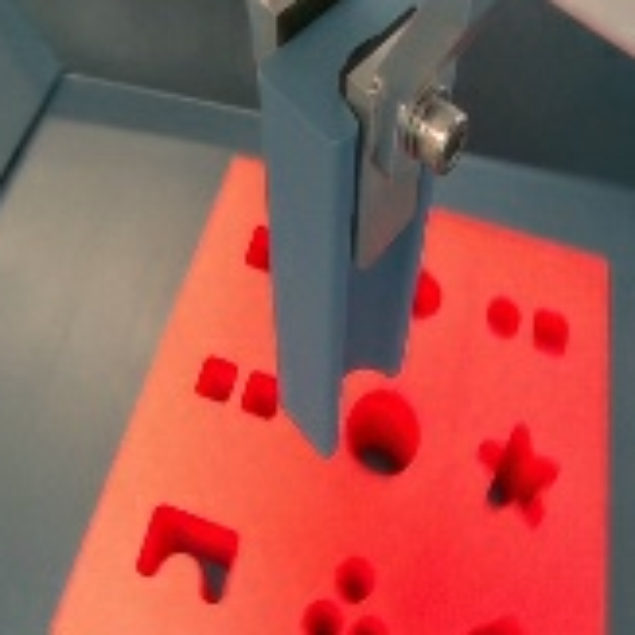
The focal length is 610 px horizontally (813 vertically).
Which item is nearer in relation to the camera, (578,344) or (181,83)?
(578,344)

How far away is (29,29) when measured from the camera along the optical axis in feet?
1.550

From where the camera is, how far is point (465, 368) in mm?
318

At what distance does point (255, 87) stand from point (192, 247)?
115 mm

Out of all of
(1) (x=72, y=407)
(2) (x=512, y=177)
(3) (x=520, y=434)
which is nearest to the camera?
(3) (x=520, y=434)

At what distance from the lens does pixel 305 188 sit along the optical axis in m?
0.134

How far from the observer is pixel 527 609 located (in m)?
0.266

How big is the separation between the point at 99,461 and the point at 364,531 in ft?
0.525

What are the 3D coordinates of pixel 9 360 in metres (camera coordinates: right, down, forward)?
(-0.190, 0.020, 0.372)

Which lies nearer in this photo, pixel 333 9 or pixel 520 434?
pixel 333 9

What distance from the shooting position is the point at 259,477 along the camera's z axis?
0.291 m

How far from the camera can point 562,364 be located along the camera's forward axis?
0.320 meters

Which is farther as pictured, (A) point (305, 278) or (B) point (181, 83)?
(B) point (181, 83)

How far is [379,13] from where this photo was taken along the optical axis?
137 millimetres

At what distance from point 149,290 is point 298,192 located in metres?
0.282

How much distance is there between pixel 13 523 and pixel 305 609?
0.173 m

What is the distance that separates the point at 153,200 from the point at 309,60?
1.056ft

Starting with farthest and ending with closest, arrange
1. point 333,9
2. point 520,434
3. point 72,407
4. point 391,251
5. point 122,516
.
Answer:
point 72,407
point 520,434
point 122,516
point 391,251
point 333,9

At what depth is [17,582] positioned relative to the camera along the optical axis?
316 mm

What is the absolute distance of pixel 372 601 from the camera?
0.876ft

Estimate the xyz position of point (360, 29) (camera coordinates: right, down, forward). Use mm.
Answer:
(10, -48, 135)

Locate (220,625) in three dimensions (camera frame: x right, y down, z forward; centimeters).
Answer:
(-4.2, 9.9, 26.2)

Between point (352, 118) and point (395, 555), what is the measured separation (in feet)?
0.626
